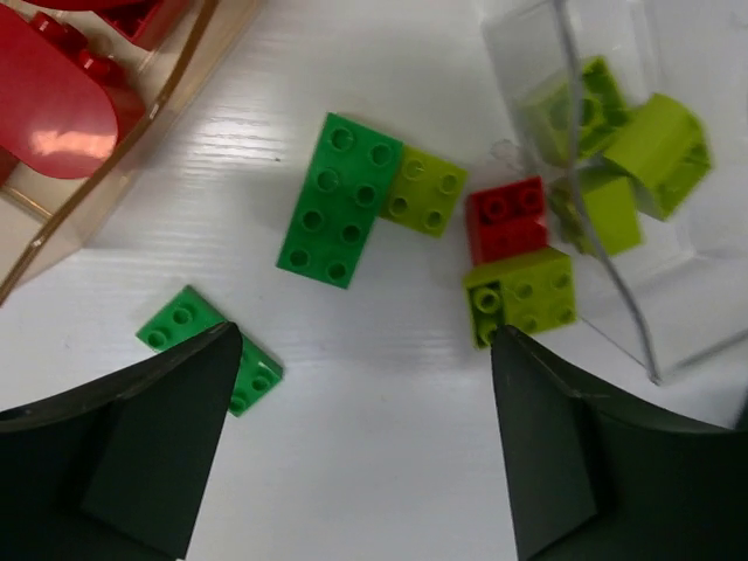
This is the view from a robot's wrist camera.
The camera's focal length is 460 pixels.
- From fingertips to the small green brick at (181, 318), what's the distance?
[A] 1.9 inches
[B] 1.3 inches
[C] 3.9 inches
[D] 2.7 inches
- C
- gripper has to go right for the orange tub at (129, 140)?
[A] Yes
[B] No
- B
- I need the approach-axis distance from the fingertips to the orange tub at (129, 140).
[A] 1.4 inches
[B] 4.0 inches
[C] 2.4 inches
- C
